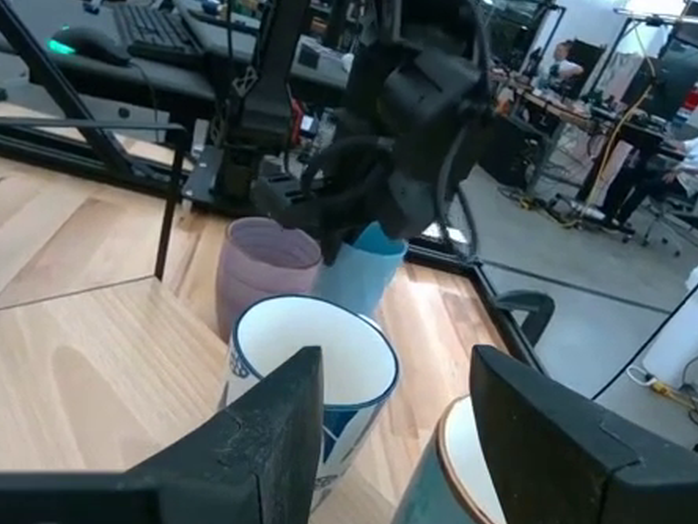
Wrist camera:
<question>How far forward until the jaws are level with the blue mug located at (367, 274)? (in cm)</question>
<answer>37.4 centimetres</answer>
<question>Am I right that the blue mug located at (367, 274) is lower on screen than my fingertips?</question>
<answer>no</answer>
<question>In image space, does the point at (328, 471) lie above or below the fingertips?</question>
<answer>below</answer>
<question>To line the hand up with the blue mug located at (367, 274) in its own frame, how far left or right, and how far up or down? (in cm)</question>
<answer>right 0.1 centimetres, down 11.8 centimetres</answer>
